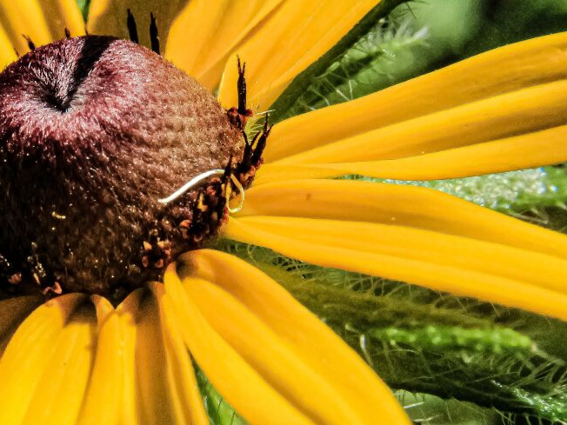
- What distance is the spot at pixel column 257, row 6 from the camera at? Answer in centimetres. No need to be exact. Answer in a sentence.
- The depth of the spot at pixel column 257, row 6 is 9 cm.
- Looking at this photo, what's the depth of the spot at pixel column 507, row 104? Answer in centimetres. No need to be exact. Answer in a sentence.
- The depth of the spot at pixel column 507, row 104 is 8 cm.
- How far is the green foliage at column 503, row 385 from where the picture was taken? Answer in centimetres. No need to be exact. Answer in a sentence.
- The green foliage at column 503, row 385 is at a depth of 8 cm.
